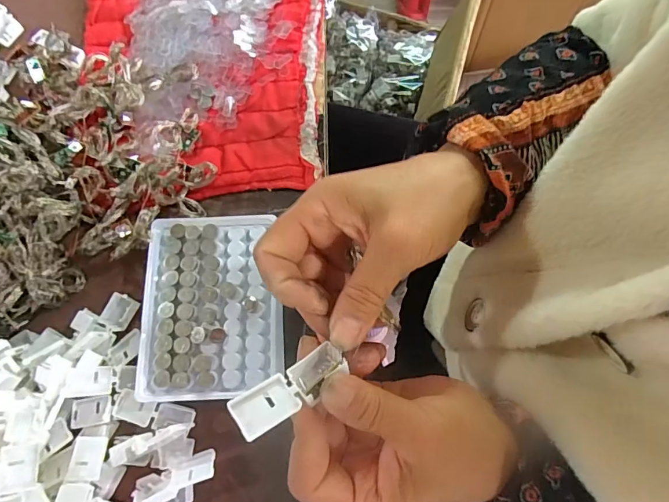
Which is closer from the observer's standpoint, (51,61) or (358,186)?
(358,186)

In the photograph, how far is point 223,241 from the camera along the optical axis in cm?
33.4

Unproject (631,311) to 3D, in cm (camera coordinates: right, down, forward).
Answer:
(11.8, 2.4, 16.9)

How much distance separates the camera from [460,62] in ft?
2.137

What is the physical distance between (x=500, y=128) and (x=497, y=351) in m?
0.134

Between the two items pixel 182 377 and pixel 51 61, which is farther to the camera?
pixel 51 61

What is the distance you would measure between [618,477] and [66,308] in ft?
1.249

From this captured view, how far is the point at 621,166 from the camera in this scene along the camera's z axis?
206mm

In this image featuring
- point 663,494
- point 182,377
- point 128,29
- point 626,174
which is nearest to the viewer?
point 663,494

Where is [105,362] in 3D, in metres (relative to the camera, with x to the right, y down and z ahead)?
(-0.171, 0.084, 0.336)

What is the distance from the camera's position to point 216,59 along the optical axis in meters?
0.398

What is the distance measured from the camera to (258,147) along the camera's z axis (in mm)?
377

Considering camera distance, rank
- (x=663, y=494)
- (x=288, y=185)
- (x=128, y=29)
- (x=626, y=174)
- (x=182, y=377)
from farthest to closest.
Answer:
(x=128, y=29), (x=288, y=185), (x=182, y=377), (x=626, y=174), (x=663, y=494)

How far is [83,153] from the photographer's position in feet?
1.207

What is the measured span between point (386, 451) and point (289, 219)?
0.407 ft

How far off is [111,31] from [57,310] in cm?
25.9

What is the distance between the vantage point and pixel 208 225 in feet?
1.093

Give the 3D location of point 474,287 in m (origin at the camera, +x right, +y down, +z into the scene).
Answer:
(0.098, 0.026, 0.303)

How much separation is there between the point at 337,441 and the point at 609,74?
0.278 metres

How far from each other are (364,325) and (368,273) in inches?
1.02

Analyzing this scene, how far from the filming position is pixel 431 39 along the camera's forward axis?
0.856m

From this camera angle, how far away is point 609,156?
212mm

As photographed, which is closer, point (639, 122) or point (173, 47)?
point (639, 122)
